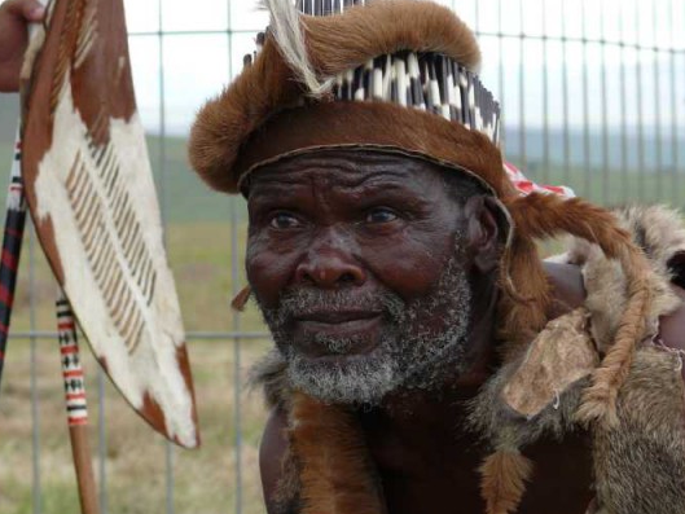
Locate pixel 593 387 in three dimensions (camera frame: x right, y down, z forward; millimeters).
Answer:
(426, 222, 4550)

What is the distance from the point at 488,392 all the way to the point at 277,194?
52 cm

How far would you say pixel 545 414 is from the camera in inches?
183

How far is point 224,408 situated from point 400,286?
1125 cm

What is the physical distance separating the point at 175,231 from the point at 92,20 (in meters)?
7.29

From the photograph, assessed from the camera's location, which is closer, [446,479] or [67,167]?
[67,167]

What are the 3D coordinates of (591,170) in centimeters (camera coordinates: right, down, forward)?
(95, -33, 1020)

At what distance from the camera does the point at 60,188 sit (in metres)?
4.39

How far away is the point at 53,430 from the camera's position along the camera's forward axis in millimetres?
15702

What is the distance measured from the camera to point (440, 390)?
16.6 feet

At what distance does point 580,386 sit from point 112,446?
9.60 meters

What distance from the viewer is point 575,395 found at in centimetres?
462

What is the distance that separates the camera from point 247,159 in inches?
196

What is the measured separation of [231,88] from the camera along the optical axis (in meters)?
4.88

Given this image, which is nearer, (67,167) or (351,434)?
(67,167)

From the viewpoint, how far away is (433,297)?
4.76 metres

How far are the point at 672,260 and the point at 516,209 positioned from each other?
34 cm

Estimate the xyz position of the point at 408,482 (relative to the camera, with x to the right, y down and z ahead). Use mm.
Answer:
(135, 460, 5484)

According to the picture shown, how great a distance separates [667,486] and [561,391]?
10.5 inches

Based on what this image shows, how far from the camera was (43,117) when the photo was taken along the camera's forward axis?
14.0 feet
